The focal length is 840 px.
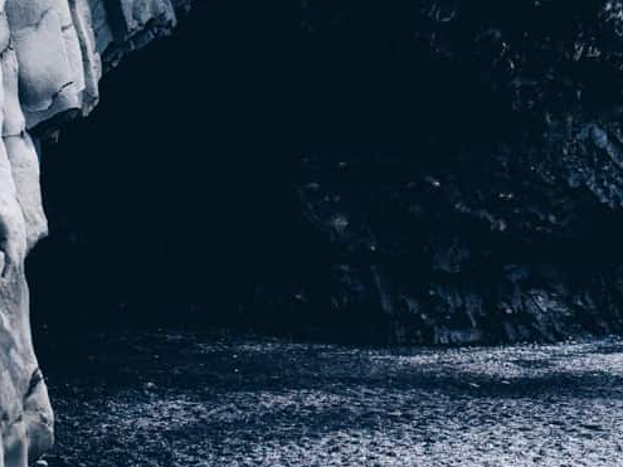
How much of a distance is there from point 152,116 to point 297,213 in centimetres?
541

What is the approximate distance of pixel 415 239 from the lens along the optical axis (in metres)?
26.9

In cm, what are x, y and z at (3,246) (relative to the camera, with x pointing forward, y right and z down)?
(977, -335, 11)

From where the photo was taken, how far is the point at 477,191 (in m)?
26.6

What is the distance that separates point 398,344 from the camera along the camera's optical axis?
26.7 metres

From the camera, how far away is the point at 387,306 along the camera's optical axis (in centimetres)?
2701

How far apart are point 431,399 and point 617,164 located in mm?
14065

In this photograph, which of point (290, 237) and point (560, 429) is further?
point (290, 237)

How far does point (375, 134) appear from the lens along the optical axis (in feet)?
86.2

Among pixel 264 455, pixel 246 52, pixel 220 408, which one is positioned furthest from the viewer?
pixel 246 52

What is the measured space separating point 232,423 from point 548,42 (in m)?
15.9

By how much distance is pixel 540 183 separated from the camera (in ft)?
87.5

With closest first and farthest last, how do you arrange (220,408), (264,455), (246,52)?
(264,455) < (220,408) < (246,52)

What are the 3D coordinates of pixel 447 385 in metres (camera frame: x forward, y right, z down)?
(18.91, 3.05, 3.39)

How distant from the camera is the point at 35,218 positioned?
10.9 metres

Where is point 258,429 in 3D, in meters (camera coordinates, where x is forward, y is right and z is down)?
(14.65, -0.85, 3.26)

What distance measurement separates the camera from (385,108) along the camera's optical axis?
25.8m

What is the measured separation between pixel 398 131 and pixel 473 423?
1309cm

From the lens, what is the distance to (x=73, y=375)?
1935cm

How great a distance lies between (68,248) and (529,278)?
16.0 m

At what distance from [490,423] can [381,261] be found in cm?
1245

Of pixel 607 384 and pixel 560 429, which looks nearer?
pixel 560 429

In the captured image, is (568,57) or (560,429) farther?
(568,57)
